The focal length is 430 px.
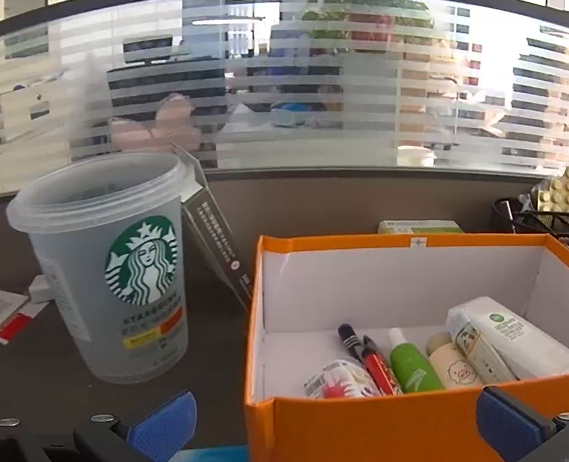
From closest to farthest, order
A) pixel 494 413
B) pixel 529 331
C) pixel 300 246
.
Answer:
pixel 494 413 → pixel 529 331 → pixel 300 246

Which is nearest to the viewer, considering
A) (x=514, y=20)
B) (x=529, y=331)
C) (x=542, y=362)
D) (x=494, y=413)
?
(x=494, y=413)

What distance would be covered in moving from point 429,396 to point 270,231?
12.83 inches

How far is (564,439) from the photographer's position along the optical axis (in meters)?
0.070

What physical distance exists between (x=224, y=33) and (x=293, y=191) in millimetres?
191

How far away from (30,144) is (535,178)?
621 mm

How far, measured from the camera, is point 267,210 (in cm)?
48.6

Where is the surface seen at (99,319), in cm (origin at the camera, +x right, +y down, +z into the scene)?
(-14.9, 6.6, 31.8)

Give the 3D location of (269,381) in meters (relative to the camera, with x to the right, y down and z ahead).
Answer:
(-0.014, 0.127, 0.351)

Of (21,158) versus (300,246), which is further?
(21,158)

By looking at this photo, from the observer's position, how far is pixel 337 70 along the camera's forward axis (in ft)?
1.426

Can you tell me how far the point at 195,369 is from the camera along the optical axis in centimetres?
37.1

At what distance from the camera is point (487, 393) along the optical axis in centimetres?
11.4

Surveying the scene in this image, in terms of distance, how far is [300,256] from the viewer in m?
0.375

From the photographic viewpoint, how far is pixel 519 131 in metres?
0.457

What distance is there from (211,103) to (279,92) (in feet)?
0.241

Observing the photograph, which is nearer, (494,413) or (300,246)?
(494,413)

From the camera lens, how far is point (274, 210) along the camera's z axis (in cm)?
48.6

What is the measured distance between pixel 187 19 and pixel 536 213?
17.52 inches

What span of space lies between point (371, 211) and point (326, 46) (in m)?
0.194

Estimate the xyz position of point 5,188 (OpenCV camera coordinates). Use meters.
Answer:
(-0.363, -0.066, 0.474)

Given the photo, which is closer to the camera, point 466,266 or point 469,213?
point 466,266

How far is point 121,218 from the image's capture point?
291 millimetres
